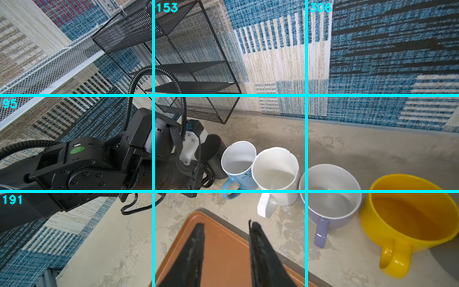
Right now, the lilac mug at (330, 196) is 31.9 cm from the gripper tips.
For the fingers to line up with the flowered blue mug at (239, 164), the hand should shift 3.6 cm to the right.
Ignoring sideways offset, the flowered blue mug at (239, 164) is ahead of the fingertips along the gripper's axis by 27.8 cm.
